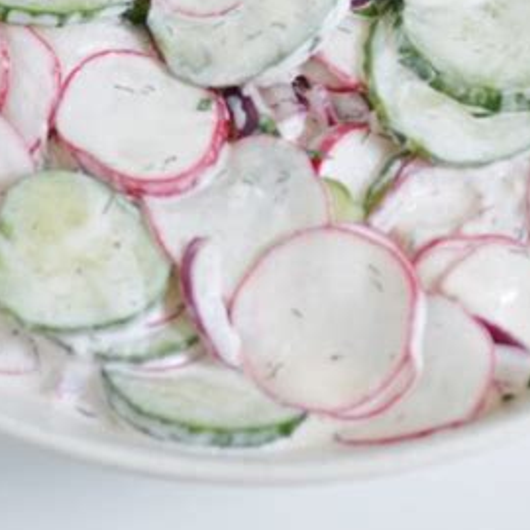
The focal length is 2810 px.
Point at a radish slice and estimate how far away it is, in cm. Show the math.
Pixel: (328, 318)
Edge pixels: (256, 381), (399, 252)
Size in pixels = √((399 − 256)² + (381 − 252)²) = 193 px
True size ≈ 3.7 cm
Depth = focal length × true size ÷ size in pixels = 2810 × 3.7 ÷ 193 = 53.9 cm
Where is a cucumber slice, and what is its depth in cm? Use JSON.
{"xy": [511, 28], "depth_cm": 57.4}
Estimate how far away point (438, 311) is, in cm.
54.4
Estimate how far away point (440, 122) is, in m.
0.562
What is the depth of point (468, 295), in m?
0.546
